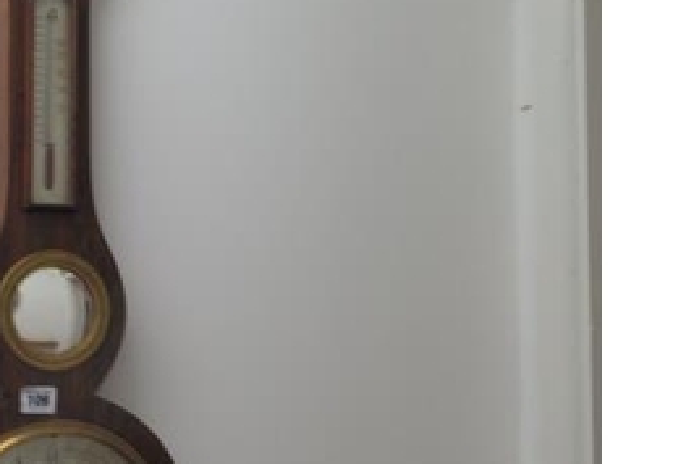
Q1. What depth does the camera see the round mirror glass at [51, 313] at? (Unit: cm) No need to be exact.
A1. approx. 158 centimetres

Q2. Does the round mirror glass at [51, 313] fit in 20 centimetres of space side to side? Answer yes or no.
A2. yes

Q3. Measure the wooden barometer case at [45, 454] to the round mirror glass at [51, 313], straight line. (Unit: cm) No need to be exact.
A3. approx. 12 centimetres

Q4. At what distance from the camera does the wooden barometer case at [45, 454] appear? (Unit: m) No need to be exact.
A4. approx. 1.56 metres

